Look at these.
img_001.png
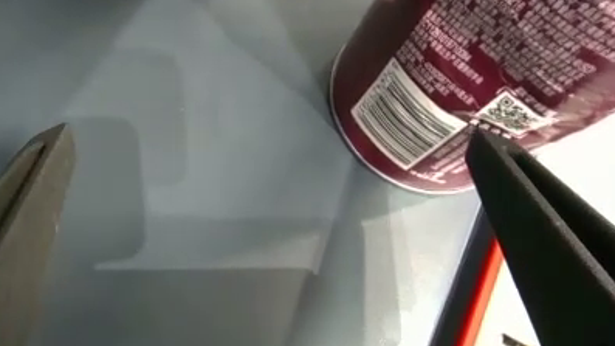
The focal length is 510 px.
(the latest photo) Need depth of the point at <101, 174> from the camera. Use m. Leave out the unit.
0.140
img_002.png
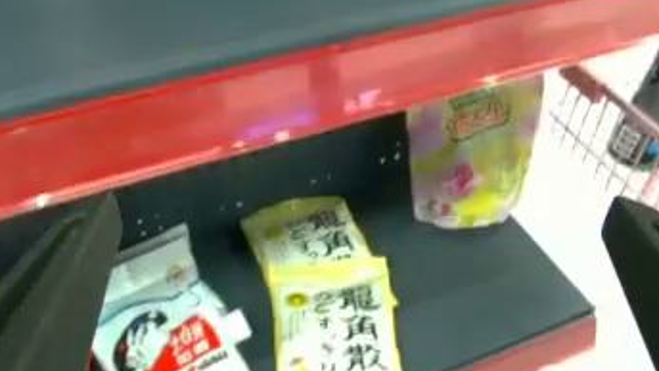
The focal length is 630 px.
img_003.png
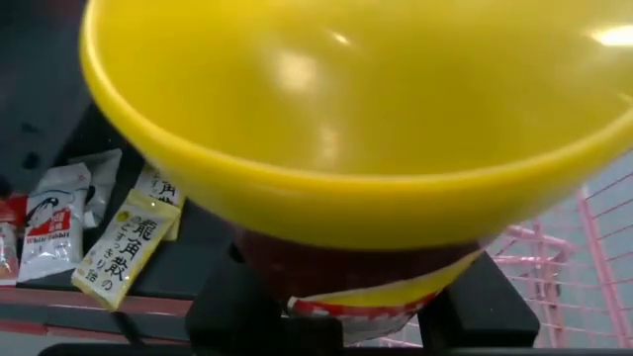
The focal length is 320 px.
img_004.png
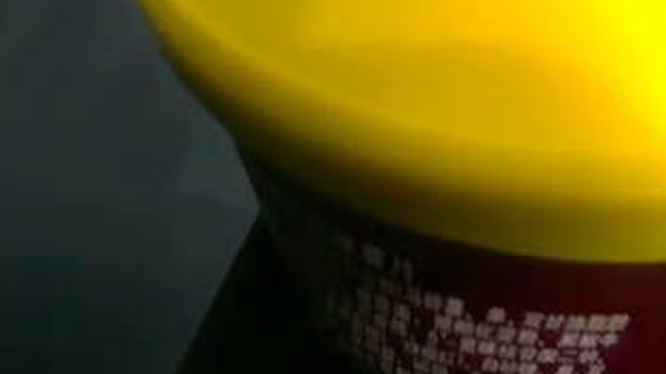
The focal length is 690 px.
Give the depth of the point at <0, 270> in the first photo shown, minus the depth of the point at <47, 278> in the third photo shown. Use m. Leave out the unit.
-0.509
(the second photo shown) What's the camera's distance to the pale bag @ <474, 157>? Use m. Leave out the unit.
0.738
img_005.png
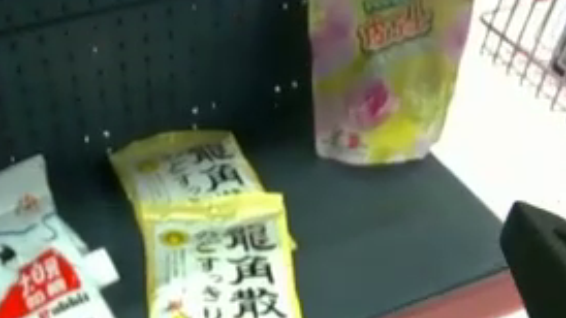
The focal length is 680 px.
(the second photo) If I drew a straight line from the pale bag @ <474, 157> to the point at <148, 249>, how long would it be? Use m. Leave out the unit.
0.389
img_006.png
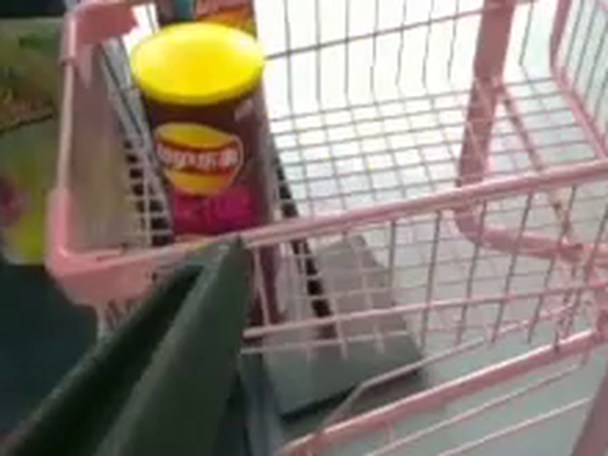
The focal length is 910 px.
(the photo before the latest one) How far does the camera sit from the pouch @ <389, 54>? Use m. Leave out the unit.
0.684
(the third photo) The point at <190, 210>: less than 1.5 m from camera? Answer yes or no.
Yes.
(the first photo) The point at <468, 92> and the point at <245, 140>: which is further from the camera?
point at <245, 140>
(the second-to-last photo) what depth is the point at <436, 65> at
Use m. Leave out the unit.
0.704
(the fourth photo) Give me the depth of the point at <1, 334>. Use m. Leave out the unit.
0.232
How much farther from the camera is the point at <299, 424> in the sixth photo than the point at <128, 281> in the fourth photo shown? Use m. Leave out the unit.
1.041
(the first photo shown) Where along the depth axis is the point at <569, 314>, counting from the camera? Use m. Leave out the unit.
0.095
